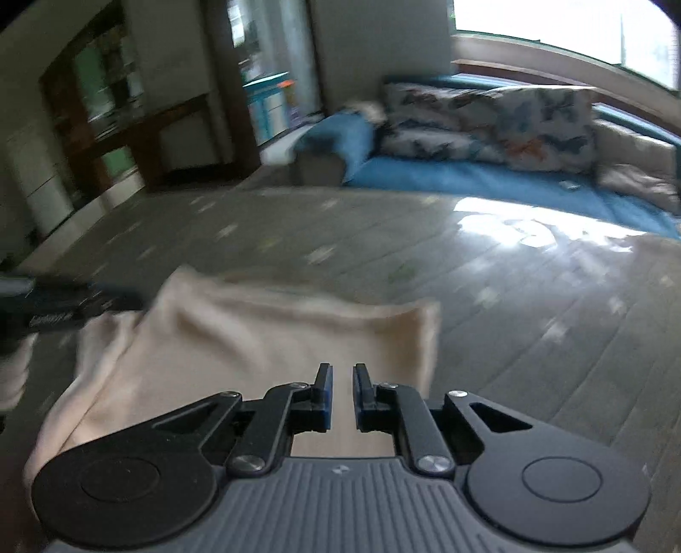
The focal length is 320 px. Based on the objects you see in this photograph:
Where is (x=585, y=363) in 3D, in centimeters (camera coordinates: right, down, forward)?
(20.1, 5.5, 19.8)

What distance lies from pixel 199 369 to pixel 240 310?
0.233ft

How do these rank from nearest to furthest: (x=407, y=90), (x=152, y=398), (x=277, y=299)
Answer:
1. (x=152, y=398)
2. (x=277, y=299)
3. (x=407, y=90)

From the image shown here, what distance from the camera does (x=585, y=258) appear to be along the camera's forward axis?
0.926 feet

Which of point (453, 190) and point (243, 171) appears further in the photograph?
point (243, 171)

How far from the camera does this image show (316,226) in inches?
15.11

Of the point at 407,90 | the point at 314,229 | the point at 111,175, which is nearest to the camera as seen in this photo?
the point at 314,229

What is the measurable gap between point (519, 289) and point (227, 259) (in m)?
0.32

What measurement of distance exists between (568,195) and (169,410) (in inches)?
54.84

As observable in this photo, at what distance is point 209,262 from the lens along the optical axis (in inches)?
14.24

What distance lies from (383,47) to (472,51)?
30.23 inches

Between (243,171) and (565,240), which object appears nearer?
(565,240)

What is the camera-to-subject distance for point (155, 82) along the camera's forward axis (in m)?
1.84

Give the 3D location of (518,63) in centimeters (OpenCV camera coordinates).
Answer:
(123.6, -160.9, 146.8)

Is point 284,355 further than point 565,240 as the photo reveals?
No

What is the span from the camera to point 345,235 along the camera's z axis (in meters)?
0.36

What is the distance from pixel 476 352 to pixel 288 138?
331.5 cm

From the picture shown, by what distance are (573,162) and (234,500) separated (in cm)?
172.5

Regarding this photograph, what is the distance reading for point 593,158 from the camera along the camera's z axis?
3.531 ft

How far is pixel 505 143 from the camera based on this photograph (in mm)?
1227

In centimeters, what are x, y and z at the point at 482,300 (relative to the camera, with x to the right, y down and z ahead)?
(12.8, 0.3, 26.4)

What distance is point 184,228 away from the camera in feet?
1.44

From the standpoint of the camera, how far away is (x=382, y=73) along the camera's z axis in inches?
57.68
